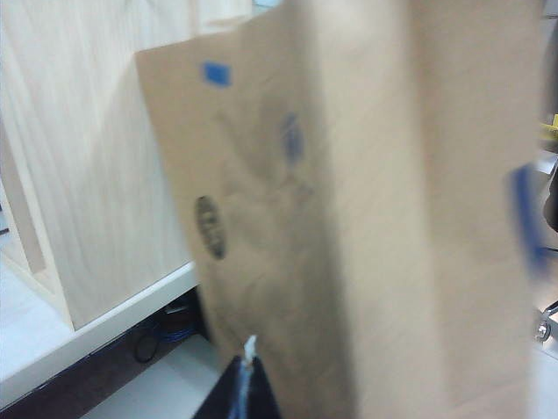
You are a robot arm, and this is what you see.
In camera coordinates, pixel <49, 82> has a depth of 226 millimeters.
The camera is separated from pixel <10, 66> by 208 millimeters.
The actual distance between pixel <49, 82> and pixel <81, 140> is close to 39 millimeters.
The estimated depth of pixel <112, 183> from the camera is 281 millimeters.
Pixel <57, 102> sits 233 millimeters from the camera.
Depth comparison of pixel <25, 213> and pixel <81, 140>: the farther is pixel <25, 213>.
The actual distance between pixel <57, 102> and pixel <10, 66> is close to 30 millimeters.
